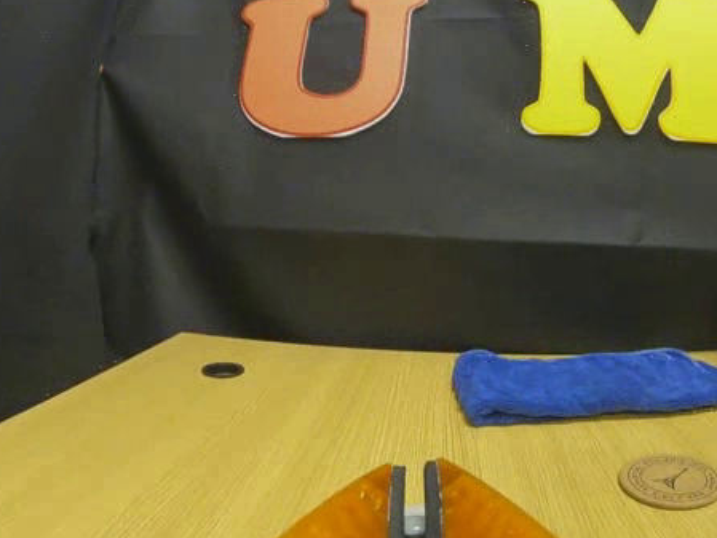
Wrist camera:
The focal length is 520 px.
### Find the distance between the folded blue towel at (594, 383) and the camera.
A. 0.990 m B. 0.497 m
B

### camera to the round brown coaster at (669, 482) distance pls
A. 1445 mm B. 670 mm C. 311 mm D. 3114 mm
C

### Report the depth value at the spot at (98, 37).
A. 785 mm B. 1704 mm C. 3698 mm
A

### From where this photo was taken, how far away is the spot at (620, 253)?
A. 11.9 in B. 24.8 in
B

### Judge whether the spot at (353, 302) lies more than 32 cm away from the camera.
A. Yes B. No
A

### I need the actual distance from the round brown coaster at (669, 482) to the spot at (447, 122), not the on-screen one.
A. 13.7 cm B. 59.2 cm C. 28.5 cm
B

